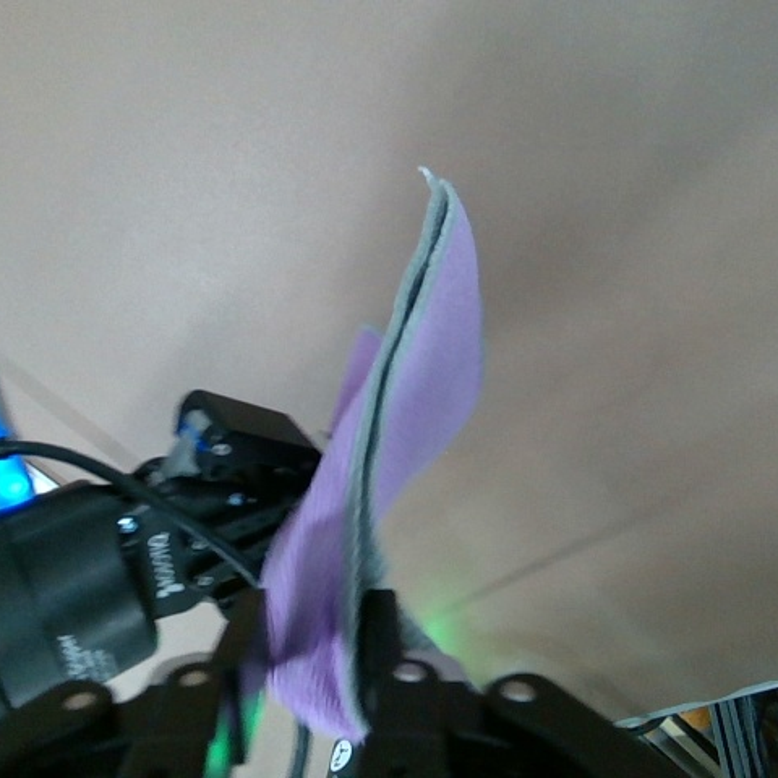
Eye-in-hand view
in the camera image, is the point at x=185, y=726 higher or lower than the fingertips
lower

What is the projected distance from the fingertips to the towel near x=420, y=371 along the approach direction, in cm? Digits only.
1.1

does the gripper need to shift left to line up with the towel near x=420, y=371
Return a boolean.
false

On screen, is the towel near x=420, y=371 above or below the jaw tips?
above

